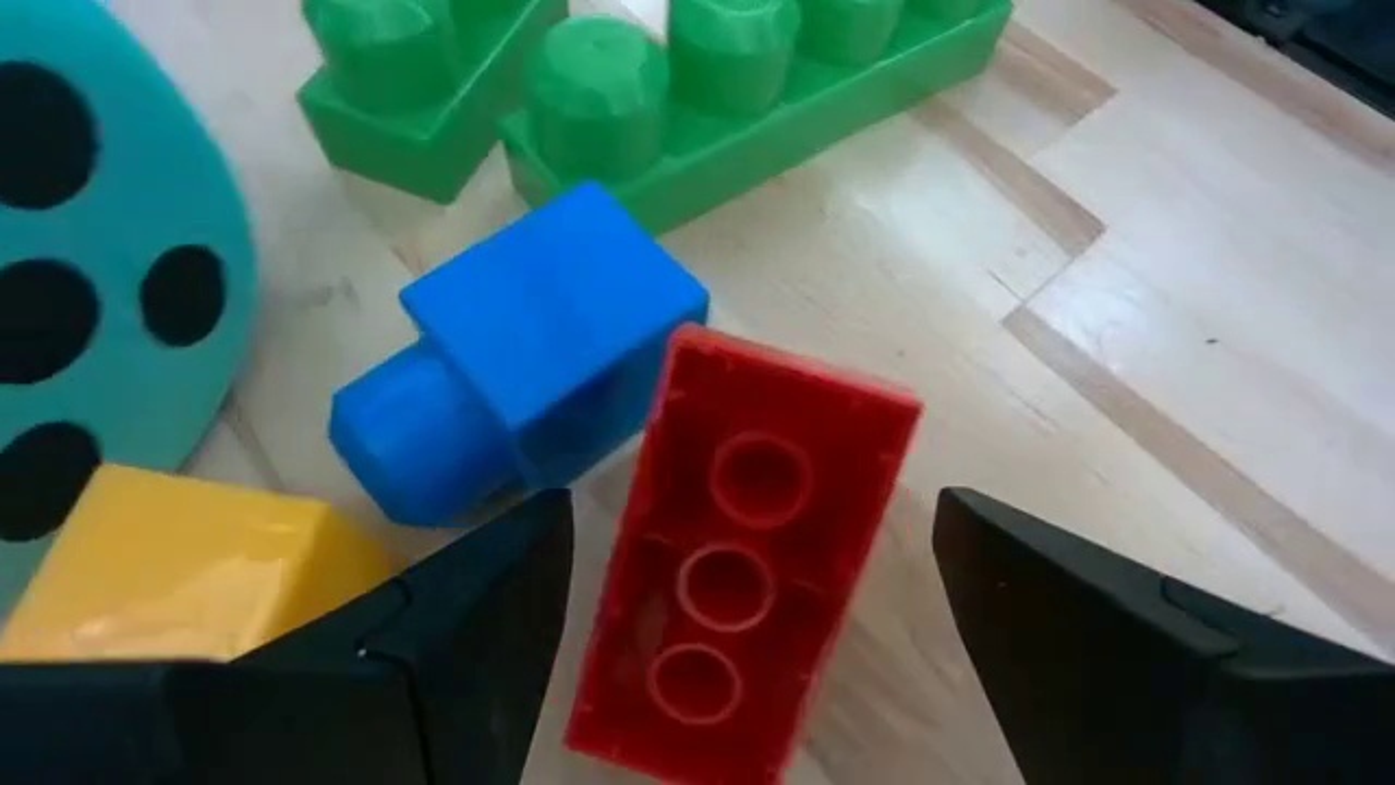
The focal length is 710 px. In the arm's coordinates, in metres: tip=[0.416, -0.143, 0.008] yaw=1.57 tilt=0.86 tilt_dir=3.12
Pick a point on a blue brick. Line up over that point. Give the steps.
Blue brick: pixel (526, 360)
Spot straight below the gripper: (767, 522)
Error right in the picture ≈ -0.036 m
Error up in the picture ≈ 0.019 m
Picture right, in the arm's axes = (cos(yaw), sin(yaw)) = (cos(1.57), sin(1.57)) = (0.001, 1.000)
Picture up, in the arm's axes = (-sin(yaw), cos(yaw)) = (-1.000, 0.001)
Move = error right × picture right + error up × picture up = -0.036 × (0.001, 1.000) + 0.019 × (-1.000, 0.001) = (-0.019, -0.036) m
Goal = tip + move = (0.416, -0.143) + (-0.019, -0.036) = (0.397, -0.179) m
Length of the move = √((-0.019)² + (-0.036)²) = 0.041 m
Lined up before the move (within 0.02 m)? 0.041 ≥ 0.02, so no
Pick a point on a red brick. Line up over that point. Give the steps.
Red brick: pixel (742, 570)
Spot straight below the gripper: (767, 522)
Error right in the picture ≈ -0.005 m
Error up in the picture ≈ -0.010 m
Picture right, in the arm's axes = (cos(yaw), sin(yaw)) = (cos(1.57), sin(1.57)) = (0.001, 1.000)
Picture up, in the arm's axes = (-sin(yaw), cos(yaw)) = (-1.000, 0.001)
Move = error right × picture right + error up × picture up = -0.005 × (0.001, 1.000) + (-0.010) × (-1.000, 0.001) = (0.010, -0.005) m
Goal = tip + move = (0.416, -0.143) + (0.010, -0.005) = (0.426, -0.148) m
Length of the move = √(0.010² + (-0.005)²) = 0.011 m
Lined up before the move (within 0.02 m)? 0.011 < 0.02, so yes
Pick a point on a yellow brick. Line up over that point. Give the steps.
Yellow brick: pixel (164, 570)
Spot straight below the gripper: (767, 522)
Error right in the picture ≈ -0.077 m
Error up in the picture ≈ -0.013 m
Picture right, in the arm's axes = (cos(yaw), sin(yaw)) = (cos(1.57), sin(1.57)) = (0.001, 1.000)
Picture up, in the arm's axes = (-sin(yaw), cos(yaw)) = (-1.000, 0.001)
Move = error right × picture right + error up × picture up = -0.077 × (0.001, 1.000) + (-0.013) × (-1.000, 0.001) = (0.013, -0.077) m
Goal = tip + move = (0.416, -0.143) + (0.013, -0.077) = (0.429, -0.220) m
Length of the move = √(0.013² + (-0.077)²) = 0.078 m
Lined up before the move (within 0.02 m)? 0.078 ≥ 0.02, so no
